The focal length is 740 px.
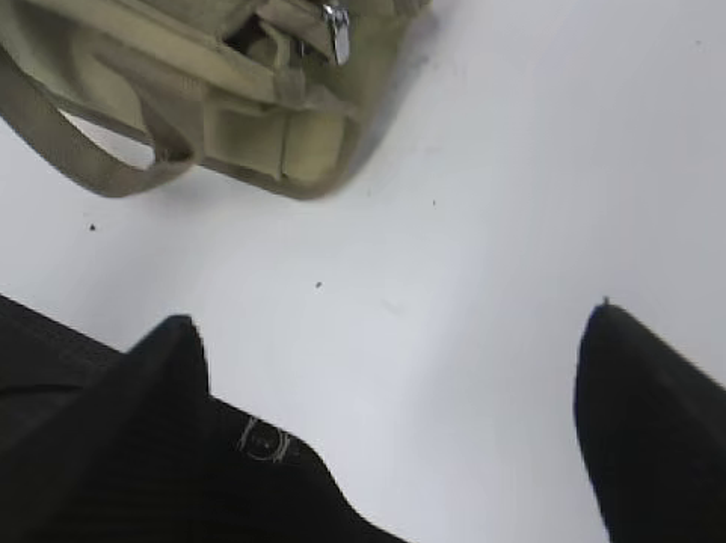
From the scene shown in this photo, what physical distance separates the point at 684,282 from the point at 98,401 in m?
0.308

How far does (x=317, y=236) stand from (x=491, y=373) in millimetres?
108

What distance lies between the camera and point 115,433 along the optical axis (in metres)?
0.089

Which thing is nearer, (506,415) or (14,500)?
(14,500)

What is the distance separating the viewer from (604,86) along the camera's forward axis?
14.13 inches

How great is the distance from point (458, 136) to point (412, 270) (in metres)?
0.072

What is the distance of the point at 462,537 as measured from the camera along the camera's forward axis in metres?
0.344

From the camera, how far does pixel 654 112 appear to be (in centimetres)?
35.4

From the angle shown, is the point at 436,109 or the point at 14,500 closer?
the point at 14,500

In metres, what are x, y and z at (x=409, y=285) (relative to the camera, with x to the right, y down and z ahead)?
(0.023, 0.007, 0.363)

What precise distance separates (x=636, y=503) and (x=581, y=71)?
0.303m

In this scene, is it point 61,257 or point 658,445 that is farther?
point 61,257

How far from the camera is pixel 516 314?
0.352m

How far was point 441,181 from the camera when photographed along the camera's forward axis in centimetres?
36.6

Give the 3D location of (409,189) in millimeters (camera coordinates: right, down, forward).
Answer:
(23, -41, 368)

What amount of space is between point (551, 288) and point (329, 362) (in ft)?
0.370

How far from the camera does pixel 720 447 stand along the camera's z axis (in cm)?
7.8

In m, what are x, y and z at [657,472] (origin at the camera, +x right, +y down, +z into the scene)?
(0.036, 0.024, 0.091)

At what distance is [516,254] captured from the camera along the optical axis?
356 mm

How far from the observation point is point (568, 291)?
0.350m

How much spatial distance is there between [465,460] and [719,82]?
0.219 meters
